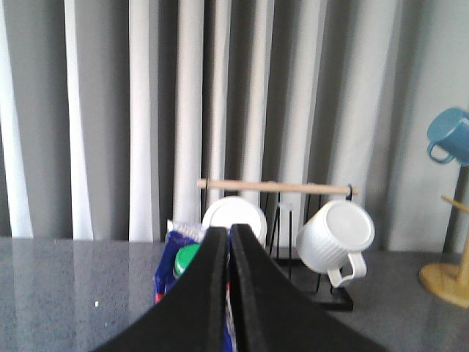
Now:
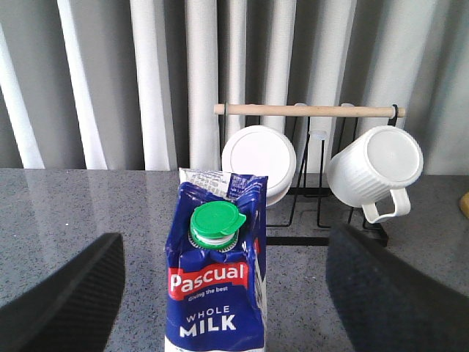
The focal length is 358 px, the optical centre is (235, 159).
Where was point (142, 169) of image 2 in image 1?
[126, 240]
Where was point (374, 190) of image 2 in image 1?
[335, 254]
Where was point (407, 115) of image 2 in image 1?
[366, 196]
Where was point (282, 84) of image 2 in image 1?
[257, 165]
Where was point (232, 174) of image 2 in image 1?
[210, 226]
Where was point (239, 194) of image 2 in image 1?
hidden
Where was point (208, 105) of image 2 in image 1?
[192, 181]
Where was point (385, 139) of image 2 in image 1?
[340, 211]
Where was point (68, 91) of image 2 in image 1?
[67, 166]
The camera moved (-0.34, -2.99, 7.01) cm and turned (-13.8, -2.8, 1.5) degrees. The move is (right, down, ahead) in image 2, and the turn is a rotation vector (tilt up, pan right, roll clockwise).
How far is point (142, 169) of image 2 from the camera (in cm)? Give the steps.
Match in image 1: (126, 240)
Lens distortion: small
Without the rotation = (126, 240) rotated by (13.8, 2.8, -1.5) degrees = (148, 154)
Shift in y = 154 - 169 = -15 px
Pixels from centre = 154 - 159 = -5 px
Depth = (focal length * move down - pixels from centre * move ahead) / shift = (358 * (-2.99) - (-5) * 7.01) / (-15) = (-1070.42 - (-35.05)) / (-15) = -1035.37 / (-15) = 69.0 cm
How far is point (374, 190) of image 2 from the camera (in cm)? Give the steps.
Match in image 1: (335, 254)
Lens distortion: small
Without the rotation = (335, 254) rotated by (13.8, 2.8, -1.5) degrees = (352, 164)
Shift in y = 164 - 190 = -26 px
Pixels from centre = 164 - 159 = 5 px
Depth = (focal length * move down - pixels from centre * move ahead) / shift = (358 * (-2.99) - 5 * 7.01) / (-26) = (-1070.42 - 35.05) / (-26) = -1105.47 / (-26) = 42.5 cm
